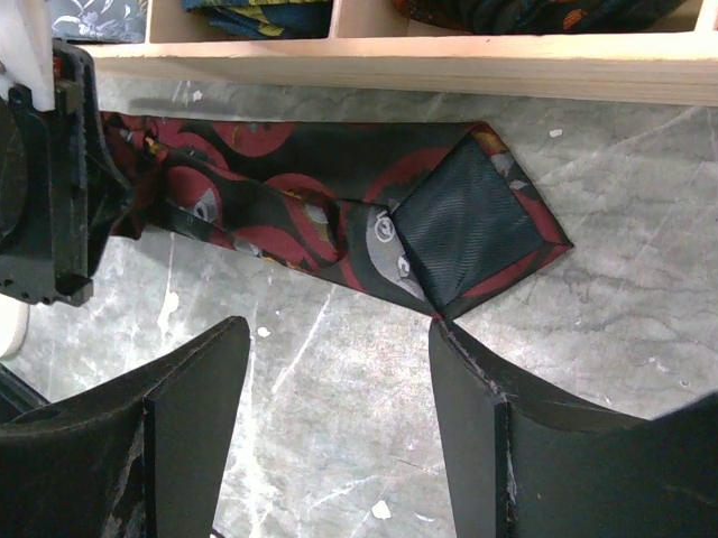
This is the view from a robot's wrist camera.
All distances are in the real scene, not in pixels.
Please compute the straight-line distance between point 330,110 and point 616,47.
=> 5.4 inches
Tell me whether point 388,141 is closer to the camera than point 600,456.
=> No
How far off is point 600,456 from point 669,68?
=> 4.7 inches
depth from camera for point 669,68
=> 4.9 inches
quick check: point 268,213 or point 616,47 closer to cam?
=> Point 616,47
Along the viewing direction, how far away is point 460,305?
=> 7.6 inches
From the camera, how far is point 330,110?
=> 9.1 inches
